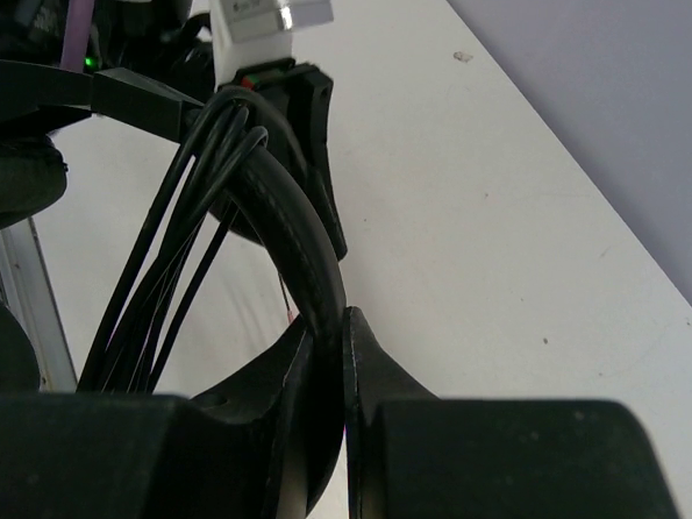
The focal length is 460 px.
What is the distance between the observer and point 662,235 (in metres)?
0.60

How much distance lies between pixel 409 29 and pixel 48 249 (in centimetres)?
62.2

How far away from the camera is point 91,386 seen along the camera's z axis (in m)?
0.12

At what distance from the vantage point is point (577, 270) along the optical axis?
1.921 ft

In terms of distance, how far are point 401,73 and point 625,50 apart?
0.30m

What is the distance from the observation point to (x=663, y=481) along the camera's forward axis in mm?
30

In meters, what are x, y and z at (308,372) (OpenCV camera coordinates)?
(-0.009, 0.027, 0.107)

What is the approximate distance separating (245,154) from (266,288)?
1.378ft

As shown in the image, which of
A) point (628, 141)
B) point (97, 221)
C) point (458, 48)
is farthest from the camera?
point (458, 48)

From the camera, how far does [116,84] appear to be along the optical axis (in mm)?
113

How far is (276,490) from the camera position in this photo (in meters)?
0.07

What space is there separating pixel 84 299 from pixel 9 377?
0.36 metres

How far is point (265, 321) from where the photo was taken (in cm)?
50.4

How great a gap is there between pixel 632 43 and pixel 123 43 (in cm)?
57.5

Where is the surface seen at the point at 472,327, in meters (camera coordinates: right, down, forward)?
(0.149, 0.080, 0.533)

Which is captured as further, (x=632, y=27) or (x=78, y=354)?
(x=632, y=27)

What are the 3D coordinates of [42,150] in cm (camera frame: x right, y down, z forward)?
(-8.7, -3.1, 13.1)

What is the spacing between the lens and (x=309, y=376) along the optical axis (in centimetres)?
10.9

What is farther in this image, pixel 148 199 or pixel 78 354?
pixel 148 199

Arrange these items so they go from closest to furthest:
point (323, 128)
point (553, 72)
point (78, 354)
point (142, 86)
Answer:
point (142, 86) → point (323, 128) → point (78, 354) → point (553, 72)

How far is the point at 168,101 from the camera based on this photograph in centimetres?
11.1

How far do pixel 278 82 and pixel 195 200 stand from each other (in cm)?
17.7

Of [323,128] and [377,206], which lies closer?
[323,128]
